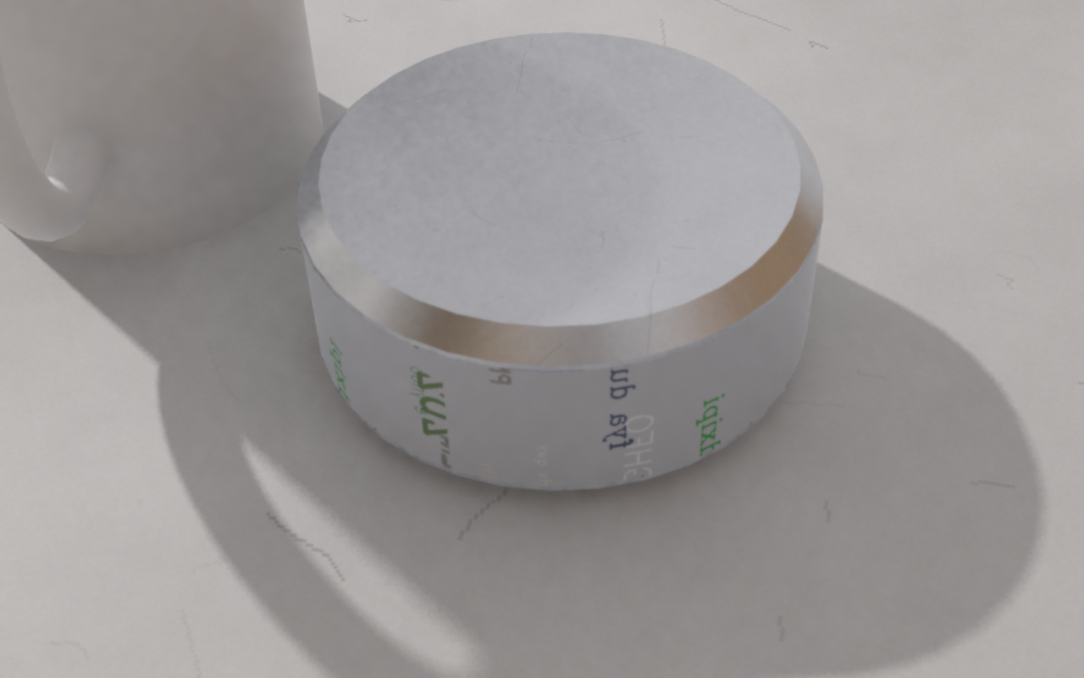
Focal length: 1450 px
Say which is more distant from the camera: the can at (561,258) or the surface at (195,330). Tell me briefly. -> The surface at (195,330).
What depth does the camera see the surface at (506,188) at? No need to be exact. Tell me briefly. -> Estimated at 228 mm.
Estimate the camera's range to the surface at (418,368). No need to be exact. Answer in a sentence. -> I'd say 213 mm.
